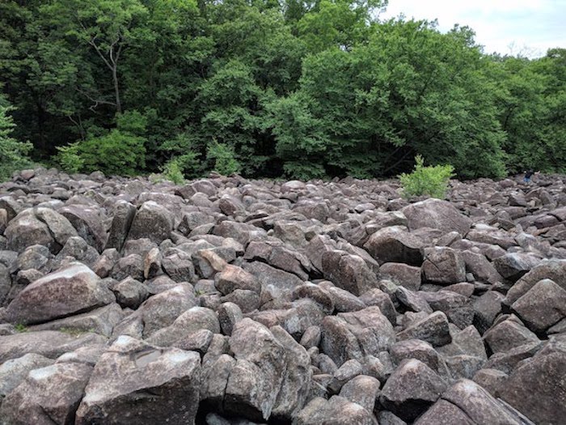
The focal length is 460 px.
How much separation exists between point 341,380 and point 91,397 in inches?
60.5

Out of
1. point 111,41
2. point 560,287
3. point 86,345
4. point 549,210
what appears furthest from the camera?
point 111,41

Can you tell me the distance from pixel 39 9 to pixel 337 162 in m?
16.2

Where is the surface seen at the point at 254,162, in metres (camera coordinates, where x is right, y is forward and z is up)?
(-1.43, 22.69, 2.49)

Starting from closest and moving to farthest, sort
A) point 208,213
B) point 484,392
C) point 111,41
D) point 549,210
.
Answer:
point 484,392
point 208,213
point 549,210
point 111,41

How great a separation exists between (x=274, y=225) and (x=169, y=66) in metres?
21.9

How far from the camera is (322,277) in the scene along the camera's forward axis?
482 cm

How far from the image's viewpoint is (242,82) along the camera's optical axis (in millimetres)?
22203

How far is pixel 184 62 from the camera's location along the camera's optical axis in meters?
24.4

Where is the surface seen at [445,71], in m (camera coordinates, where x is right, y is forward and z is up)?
(7.43, 20.83, 6.41)

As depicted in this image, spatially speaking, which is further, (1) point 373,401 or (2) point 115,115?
(2) point 115,115

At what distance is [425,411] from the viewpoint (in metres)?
2.73

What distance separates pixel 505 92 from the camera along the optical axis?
2769cm

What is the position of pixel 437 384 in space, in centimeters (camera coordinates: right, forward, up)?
(96, 283, -106)

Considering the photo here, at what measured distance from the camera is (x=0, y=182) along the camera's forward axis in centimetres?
1141

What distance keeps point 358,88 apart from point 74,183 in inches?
535

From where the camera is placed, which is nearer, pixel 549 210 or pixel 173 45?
pixel 549 210

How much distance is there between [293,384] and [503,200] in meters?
9.78

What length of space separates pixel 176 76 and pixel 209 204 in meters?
19.1

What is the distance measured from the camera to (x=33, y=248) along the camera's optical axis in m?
4.48

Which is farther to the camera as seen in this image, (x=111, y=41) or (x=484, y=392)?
(x=111, y=41)

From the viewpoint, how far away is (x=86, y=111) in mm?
26000

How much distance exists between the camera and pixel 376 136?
21656 millimetres
